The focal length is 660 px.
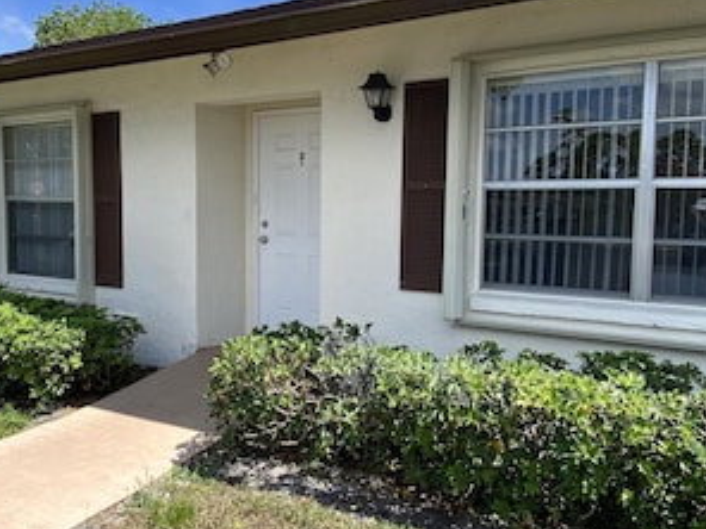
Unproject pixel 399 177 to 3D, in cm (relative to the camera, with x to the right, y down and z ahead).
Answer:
(31, -62, 469)

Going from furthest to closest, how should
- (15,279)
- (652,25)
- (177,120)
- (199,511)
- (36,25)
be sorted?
(36,25) > (15,279) > (177,120) > (652,25) > (199,511)

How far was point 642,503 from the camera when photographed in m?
2.82

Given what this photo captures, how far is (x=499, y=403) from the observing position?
123 inches

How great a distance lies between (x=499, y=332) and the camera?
14.7 feet

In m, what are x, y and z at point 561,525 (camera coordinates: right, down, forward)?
(0.95, 1.20, 3.15)

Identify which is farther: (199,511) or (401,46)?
(401,46)

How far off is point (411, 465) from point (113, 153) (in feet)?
13.6

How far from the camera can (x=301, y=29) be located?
424cm

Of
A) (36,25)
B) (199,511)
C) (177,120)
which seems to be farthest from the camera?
(36,25)

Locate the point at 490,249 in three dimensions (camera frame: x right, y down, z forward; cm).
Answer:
(91, -11, 456)

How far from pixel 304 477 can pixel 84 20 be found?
91.7 feet

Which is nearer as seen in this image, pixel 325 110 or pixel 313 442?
pixel 313 442

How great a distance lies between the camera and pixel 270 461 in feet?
12.7

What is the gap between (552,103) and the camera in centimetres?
429

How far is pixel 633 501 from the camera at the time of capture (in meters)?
2.83

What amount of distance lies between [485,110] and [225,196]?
2.46 m

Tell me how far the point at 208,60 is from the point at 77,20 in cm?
2543

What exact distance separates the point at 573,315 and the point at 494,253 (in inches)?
25.5

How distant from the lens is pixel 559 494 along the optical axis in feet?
9.83

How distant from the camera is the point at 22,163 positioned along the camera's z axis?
21.8 feet

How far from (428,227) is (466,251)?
1.01ft

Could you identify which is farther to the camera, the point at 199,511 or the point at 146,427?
the point at 146,427
